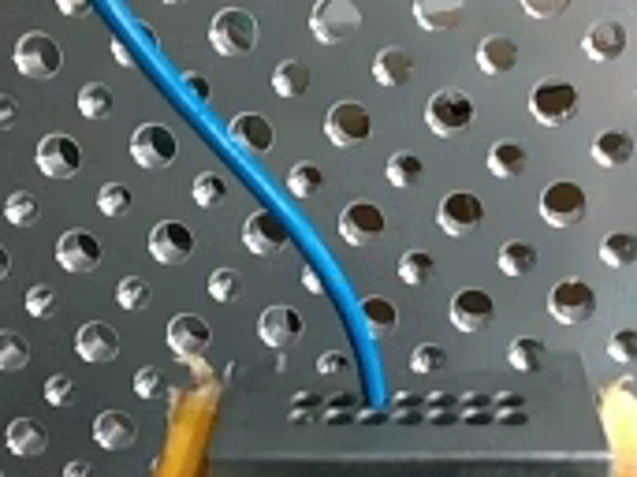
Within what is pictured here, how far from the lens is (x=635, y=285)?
0.218 m

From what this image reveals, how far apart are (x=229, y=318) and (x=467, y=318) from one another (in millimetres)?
50

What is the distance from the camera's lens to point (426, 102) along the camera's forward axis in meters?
0.217

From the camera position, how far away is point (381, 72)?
0.219 metres

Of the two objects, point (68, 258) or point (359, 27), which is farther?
point (68, 258)

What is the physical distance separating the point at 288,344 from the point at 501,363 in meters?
0.044

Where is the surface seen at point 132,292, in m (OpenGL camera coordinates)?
(-0.039, -0.011, -0.240)

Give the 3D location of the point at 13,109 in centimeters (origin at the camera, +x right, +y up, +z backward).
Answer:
(-6.2, 2.6, -23.5)

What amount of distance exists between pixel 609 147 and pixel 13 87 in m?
0.120

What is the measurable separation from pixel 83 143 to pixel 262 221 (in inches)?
1.54

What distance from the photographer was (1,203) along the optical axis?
0.778 ft

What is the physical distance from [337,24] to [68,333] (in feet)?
0.285

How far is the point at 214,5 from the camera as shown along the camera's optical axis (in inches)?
8.65

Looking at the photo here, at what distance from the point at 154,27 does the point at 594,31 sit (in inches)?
3.35

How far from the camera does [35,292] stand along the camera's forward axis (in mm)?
241

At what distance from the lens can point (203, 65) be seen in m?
0.223

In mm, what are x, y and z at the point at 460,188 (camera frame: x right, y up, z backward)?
(28, 10, -220)

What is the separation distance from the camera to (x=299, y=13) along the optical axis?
0.713 feet

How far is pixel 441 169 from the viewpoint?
0.220 m
